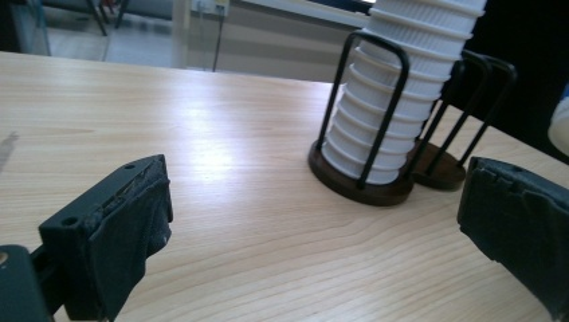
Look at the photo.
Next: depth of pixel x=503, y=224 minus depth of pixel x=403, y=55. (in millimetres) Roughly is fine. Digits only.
-122
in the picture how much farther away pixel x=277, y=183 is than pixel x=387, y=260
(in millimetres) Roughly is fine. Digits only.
47
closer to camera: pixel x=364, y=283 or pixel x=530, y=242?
pixel x=530, y=242
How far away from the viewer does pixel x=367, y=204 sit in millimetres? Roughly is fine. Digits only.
256
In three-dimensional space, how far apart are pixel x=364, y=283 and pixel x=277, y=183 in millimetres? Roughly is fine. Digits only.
106
